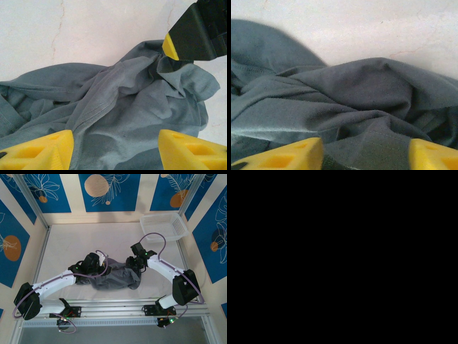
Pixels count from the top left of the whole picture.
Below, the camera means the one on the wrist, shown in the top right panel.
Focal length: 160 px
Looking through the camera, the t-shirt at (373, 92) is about 14.4 cm away.
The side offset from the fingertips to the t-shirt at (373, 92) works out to 0.6 cm right.
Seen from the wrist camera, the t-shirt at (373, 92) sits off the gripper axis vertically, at 0.4 cm up.
